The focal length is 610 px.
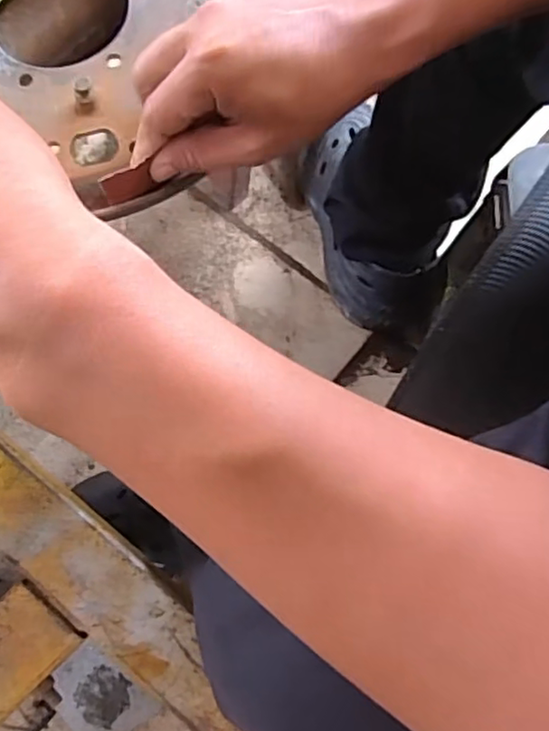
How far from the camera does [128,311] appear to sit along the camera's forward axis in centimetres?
14.2

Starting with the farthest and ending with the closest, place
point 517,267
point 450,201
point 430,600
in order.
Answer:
point 450,201, point 517,267, point 430,600

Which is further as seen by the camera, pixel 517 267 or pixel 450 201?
pixel 450 201

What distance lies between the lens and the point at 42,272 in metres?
0.14

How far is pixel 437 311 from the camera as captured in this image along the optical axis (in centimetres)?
69.6

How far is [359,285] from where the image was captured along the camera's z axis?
0.70 metres

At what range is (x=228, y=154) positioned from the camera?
0.33 meters

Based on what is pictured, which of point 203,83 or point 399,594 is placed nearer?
point 399,594

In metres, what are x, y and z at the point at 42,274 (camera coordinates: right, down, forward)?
(-0.057, -0.022, 0.139)

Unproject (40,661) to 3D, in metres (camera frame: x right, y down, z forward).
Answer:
(-0.190, 0.240, 0.442)

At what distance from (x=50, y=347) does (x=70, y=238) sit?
0.03m

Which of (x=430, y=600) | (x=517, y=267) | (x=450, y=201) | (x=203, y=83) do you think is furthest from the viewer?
(x=450, y=201)

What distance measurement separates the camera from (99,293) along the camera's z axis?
0.461 ft

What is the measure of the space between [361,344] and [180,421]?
23.92 inches

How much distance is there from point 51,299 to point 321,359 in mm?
601

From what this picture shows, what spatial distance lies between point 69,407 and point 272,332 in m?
0.59

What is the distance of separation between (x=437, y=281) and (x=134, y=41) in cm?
41.0

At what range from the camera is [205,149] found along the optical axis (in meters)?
0.33

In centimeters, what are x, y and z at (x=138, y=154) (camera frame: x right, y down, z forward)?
(-7.7, -11.3, 32.8)

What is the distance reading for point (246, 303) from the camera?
29.10 inches

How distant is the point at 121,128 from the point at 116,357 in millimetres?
275

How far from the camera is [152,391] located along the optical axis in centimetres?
14.1
